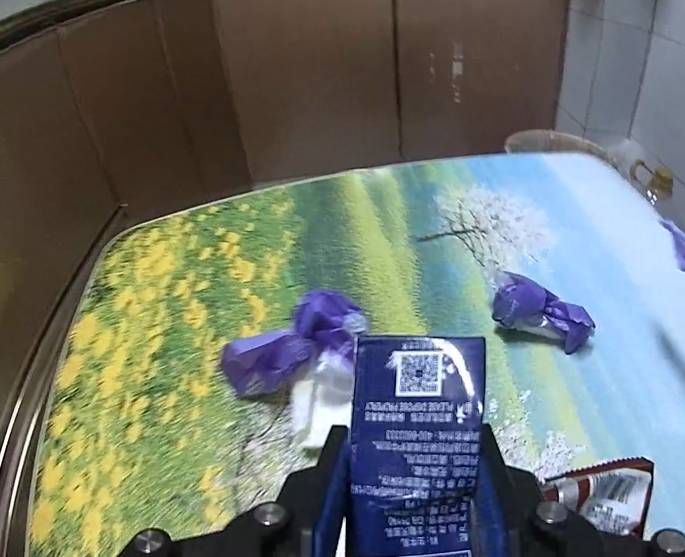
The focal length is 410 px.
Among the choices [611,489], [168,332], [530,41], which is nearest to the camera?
[611,489]

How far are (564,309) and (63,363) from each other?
40.0 cm

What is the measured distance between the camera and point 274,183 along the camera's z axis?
122.1 centimetres

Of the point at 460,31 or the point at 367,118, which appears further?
the point at 367,118

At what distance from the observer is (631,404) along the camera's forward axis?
0.195 metres

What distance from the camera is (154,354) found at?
289mm

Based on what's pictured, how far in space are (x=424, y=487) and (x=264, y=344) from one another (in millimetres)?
138

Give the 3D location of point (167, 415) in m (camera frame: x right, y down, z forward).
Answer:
(-0.121, 0.086, 0.248)

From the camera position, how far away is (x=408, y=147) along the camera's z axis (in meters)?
1.131

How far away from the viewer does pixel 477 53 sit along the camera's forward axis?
92.3 cm

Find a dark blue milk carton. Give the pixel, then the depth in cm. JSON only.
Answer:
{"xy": [414, 479], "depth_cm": 9.8}

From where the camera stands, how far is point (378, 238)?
13.41 inches

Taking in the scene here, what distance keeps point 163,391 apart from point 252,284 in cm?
10.9

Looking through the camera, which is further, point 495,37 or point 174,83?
point 495,37

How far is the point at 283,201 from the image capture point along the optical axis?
16.04 inches

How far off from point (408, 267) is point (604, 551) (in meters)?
0.265

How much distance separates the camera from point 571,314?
0.729ft

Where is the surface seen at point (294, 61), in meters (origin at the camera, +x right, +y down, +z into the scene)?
(-0.144, -0.568, 0.969)
